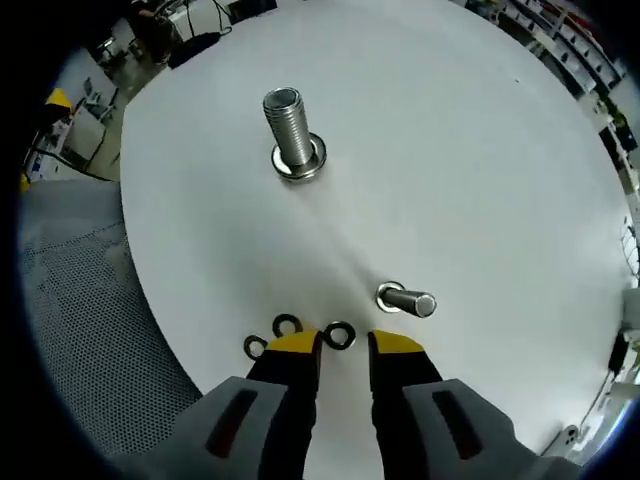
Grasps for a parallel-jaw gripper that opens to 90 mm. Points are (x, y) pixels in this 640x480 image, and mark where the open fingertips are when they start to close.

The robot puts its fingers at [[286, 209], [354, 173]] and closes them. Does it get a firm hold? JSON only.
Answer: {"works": false, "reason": "misses"}

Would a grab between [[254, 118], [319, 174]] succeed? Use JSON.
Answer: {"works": true}

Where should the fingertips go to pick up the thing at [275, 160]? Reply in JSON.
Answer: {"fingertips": [[257, 148], [326, 127]]}

